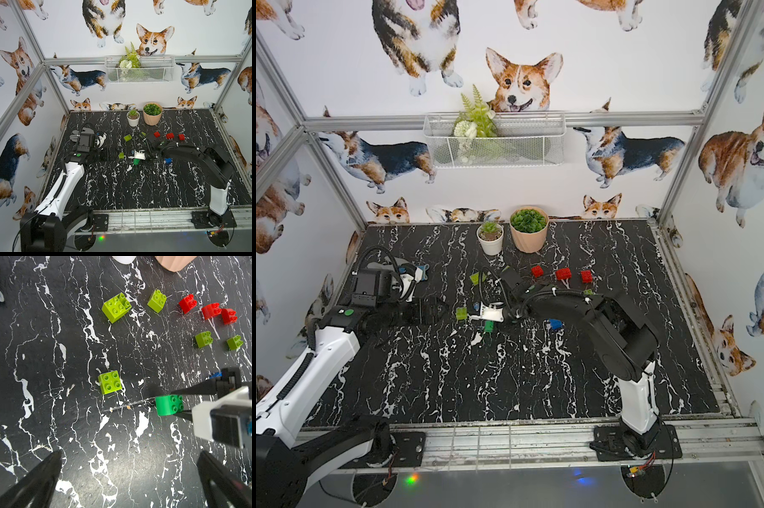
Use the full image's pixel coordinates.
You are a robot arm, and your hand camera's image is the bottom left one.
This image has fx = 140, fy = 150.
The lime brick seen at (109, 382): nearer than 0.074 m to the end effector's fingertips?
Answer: no
